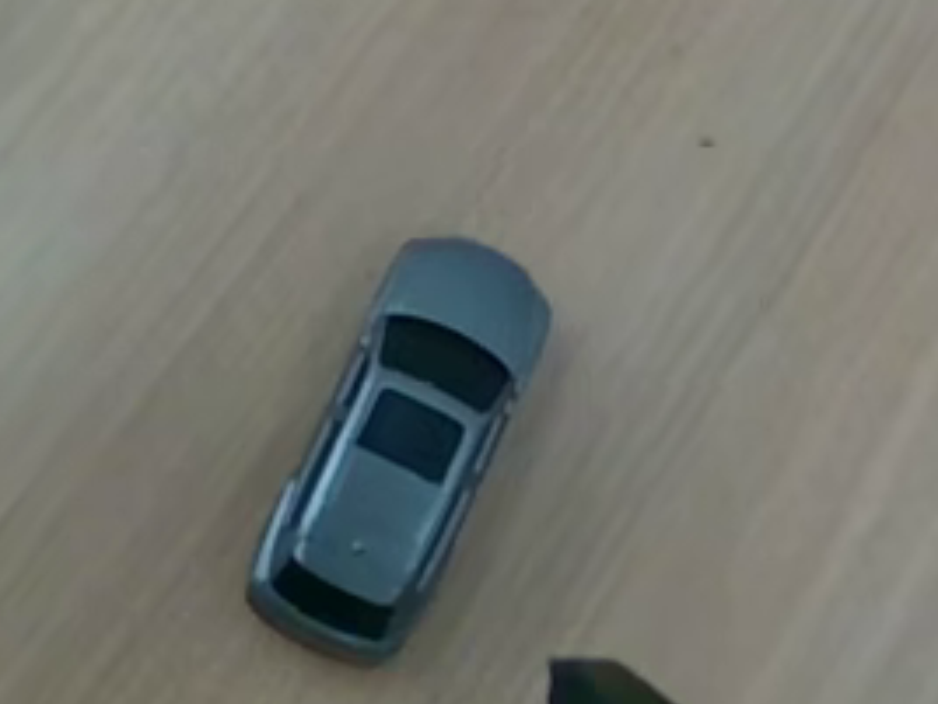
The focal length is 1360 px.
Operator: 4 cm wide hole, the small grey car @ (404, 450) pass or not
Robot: yes
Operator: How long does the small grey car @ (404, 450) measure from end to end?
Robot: around 6.6 cm
